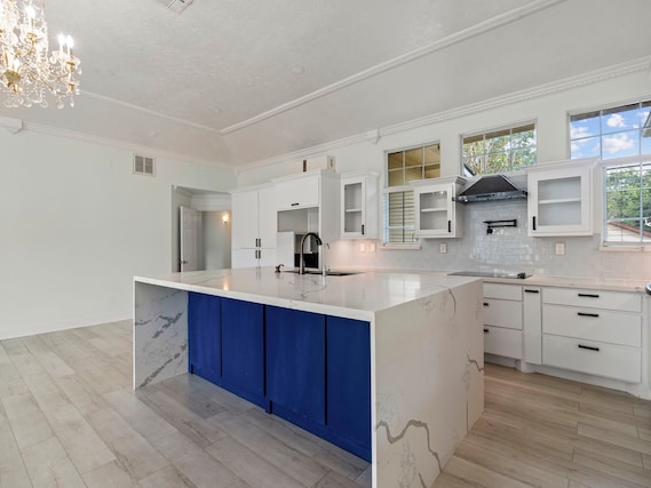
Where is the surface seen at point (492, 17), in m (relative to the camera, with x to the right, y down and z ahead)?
(1.44, -1.95, 2.74)

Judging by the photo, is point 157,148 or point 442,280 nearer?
point 442,280

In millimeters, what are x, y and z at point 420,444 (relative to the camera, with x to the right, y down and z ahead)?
(450, 941, 1514)

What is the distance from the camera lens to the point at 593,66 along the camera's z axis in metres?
2.97

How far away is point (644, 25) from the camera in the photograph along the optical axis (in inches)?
99.6

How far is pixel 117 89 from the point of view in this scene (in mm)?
4243

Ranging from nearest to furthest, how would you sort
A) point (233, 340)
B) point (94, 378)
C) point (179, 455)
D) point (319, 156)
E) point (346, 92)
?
point (179, 455)
point (233, 340)
point (94, 378)
point (346, 92)
point (319, 156)

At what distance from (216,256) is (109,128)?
10.6 ft

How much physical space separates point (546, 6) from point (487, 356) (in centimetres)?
318

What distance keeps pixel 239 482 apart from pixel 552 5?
3.95 metres

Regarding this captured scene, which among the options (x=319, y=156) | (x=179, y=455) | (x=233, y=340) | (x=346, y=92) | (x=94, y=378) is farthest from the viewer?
(x=319, y=156)

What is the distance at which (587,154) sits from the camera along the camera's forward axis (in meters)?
3.15

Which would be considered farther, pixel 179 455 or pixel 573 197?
pixel 573 197

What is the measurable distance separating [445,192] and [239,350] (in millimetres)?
2806

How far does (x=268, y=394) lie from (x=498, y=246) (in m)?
2.90

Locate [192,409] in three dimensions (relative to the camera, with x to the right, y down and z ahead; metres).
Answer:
(-0.96, 1.20, 2.42)

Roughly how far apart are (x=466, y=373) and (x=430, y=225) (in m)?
2.28

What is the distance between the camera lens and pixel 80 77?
3.95 meters

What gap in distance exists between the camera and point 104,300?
5134mm

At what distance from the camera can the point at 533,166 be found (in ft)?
10.2

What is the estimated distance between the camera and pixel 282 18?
295 cm

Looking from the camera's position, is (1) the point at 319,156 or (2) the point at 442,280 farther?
(1) the point at 319,156

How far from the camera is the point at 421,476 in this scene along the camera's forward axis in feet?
4.96
